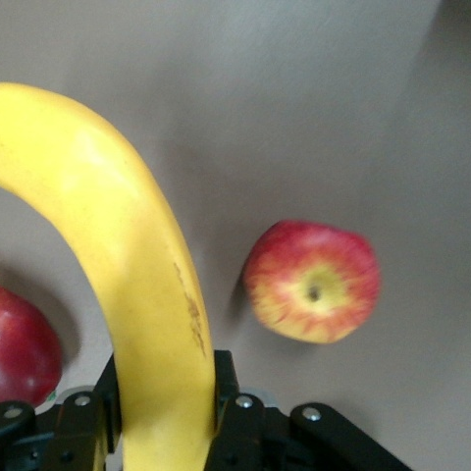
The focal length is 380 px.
Suppose a light puff of air blows the banana slightly toward the camera's right. Do the banana and the apple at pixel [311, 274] end up closer together or further apart? closer together
Raising the minimum range of a depth filter until one of the banana or the apple is dropped, which goes first? the banana
If the picture were mirrored horizontally, on which side of the apple would the banana show up, left or right? right
